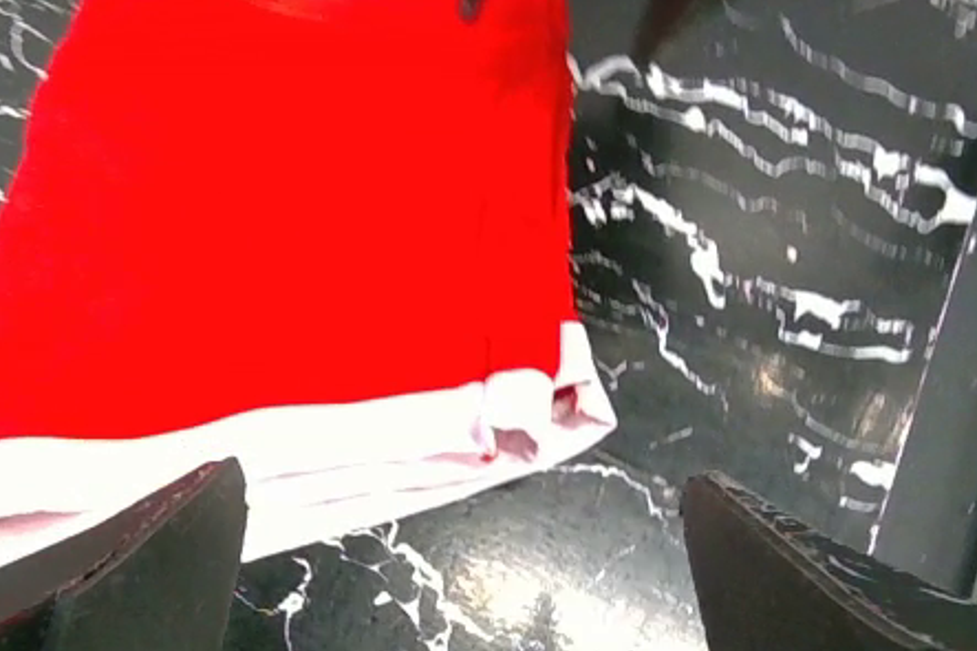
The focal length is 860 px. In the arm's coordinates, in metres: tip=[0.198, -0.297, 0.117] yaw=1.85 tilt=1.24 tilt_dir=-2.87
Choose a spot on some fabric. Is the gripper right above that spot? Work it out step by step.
Fabric: at (278, 250)
Where the gripper would land: (455, 587)
Offset right in the image ≈ -0.057 m
Offset up in the image ≈ 0.098 m
Image right, in the arm's axes = (cos(yaw), sin(yaw)) = (cos(1.85), sin(1.85)) = (-0.276, 0.961)
Image up, in the arm's axes = (-sin(yaw), cos(yaw)) = (-0.961, -0.276)
Move = offset right × image right + offset up × image up = -0.057 × (-0.276, 0.961) + 0.098 × (-0.961, -0.276) = (-0.078, -0.082) m
Target = tip + move = (0.198, -0.297) + (-0.078, -0.082) = (0.120, -0.379) m
Length of the move = √((-0.078)² + (-0.082)²) = 0.113 m
Lined up (within 0.02 m)? 0.113 ≥ 0.02, so no
